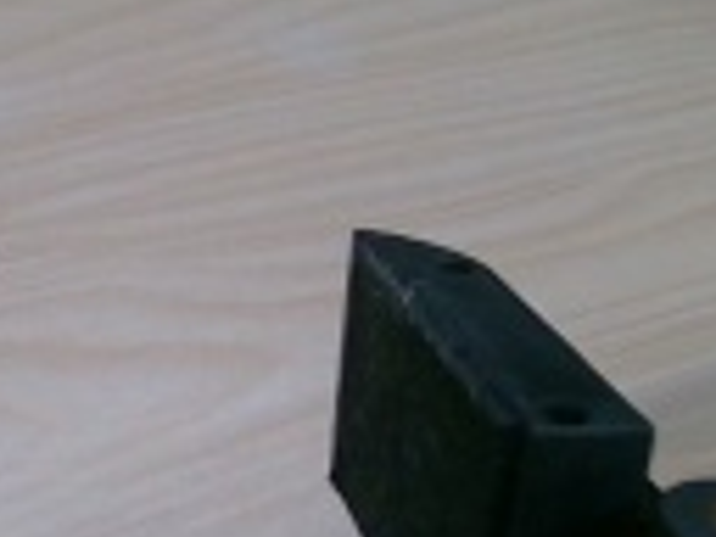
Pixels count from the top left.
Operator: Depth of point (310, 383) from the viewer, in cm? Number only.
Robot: 27.0
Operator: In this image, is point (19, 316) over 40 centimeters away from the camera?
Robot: Nope.
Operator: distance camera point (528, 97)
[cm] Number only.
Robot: 38.2
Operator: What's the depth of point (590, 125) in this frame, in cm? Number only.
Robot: 38.1
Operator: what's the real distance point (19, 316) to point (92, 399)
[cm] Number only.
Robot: 2.6
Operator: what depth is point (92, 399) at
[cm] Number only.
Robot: 24.5
